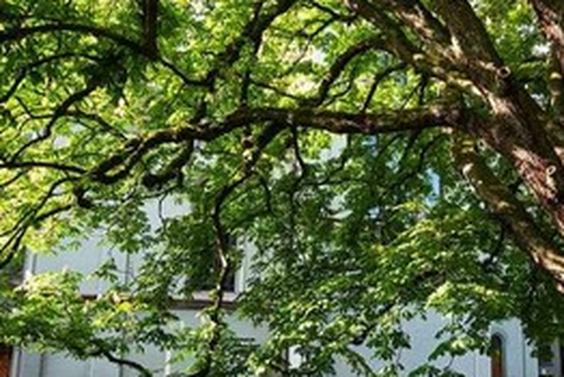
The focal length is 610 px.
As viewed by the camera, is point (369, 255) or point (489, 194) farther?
point (369, 255)

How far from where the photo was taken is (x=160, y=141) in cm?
786

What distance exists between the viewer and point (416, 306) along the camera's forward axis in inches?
338

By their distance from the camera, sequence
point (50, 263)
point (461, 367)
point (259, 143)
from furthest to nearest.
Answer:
point (461, 367) > point (50, 263) > point (259, 143)

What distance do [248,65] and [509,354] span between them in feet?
82.4

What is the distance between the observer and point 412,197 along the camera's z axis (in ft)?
37.8

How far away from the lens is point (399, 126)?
25.0 ft

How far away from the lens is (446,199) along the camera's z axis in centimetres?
1248

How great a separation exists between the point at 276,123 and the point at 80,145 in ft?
12.0

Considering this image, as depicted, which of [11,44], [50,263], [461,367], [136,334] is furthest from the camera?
[461,367]

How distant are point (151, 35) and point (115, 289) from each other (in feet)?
18.9

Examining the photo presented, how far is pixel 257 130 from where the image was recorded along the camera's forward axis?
36.8 feet

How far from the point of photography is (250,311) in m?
10.1

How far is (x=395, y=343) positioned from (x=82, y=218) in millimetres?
6028

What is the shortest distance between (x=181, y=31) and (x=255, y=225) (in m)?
3.73

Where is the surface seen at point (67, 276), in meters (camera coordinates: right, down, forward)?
(-3.68, 1.61, 11.42)

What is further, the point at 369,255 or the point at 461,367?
the point at 461,367

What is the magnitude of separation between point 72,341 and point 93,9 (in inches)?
185

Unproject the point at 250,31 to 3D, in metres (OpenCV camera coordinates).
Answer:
(-0.32, -1.92, 7.94)

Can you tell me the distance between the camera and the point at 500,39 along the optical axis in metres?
11.2

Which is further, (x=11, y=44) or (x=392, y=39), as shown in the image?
(x=392, y=39)

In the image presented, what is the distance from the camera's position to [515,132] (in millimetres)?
6589

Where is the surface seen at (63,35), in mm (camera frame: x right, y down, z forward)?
(-2287, -1615, 7261)
